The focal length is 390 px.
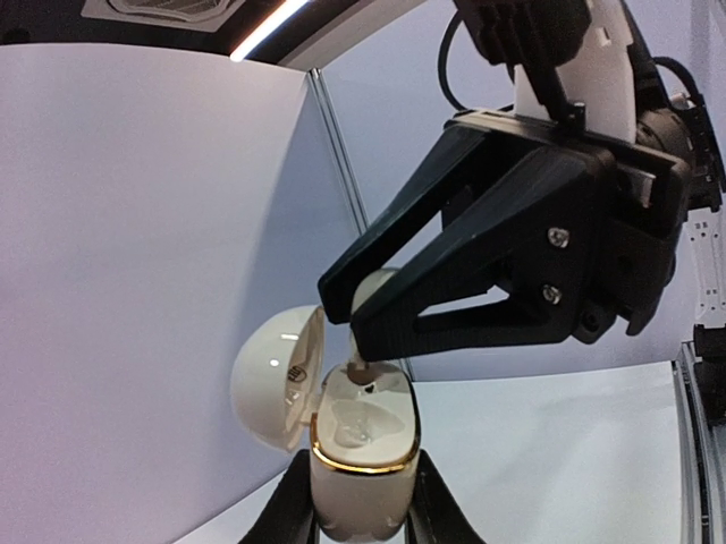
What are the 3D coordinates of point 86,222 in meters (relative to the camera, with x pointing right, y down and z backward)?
(-0.451, -0.073, -0.526)

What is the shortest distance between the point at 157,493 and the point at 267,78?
959 millimetres

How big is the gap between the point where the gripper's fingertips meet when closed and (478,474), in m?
0.542

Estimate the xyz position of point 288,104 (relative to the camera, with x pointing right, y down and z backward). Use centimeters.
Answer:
(-18.8, -42.7, -94.6)

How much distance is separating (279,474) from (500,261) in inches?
29.70

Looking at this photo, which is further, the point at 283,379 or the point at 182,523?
the point at 182,523

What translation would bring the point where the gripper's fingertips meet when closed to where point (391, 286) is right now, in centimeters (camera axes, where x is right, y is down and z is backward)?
(0.8, -4.8, -0.7)

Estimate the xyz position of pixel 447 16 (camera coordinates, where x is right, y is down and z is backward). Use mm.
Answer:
(210, -602, -778)

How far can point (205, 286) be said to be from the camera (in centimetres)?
68.4

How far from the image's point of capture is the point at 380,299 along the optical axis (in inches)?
3.87

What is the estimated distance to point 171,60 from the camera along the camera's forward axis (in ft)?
2.252

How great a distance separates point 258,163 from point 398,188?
362mm

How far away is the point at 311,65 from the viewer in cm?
260.8

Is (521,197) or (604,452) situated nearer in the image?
(521,197)

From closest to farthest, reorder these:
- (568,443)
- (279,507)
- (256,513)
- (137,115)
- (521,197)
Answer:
(279,507), (521,197), (568,443), (256,513), (137,115)

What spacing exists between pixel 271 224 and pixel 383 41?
567 mm

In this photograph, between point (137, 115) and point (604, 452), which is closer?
point (604, 452)

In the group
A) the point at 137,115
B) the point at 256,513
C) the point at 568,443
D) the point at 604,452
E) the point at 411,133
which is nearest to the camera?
the point at 604,452

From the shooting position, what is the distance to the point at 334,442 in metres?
0.072

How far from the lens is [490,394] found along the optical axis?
782 millimetres

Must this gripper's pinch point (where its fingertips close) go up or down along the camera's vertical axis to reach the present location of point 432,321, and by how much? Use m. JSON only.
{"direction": "up", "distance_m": 0.037}

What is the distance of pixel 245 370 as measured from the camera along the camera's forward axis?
81 mm

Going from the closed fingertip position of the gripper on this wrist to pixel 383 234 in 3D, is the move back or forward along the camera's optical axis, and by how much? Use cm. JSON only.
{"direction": "forward", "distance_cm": 2.0}

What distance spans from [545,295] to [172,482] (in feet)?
2.227

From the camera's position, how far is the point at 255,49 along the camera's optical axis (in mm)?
2290

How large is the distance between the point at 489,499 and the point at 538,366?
0.450 meters

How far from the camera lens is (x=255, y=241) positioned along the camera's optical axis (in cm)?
79.3
